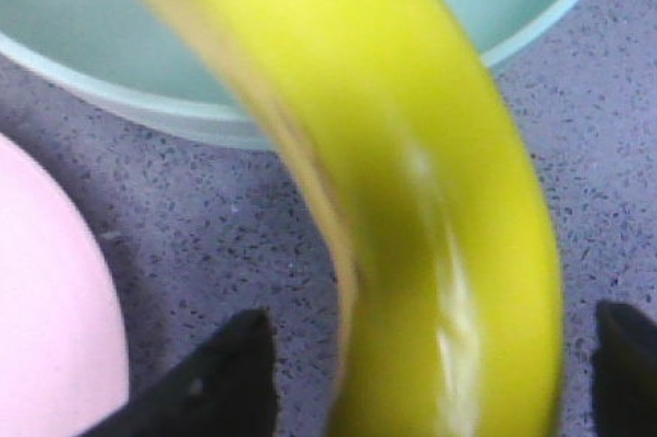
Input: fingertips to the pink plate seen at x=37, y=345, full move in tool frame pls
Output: Left: 11.1 cm, down: 4.7 cm and forward: 8.9 cm
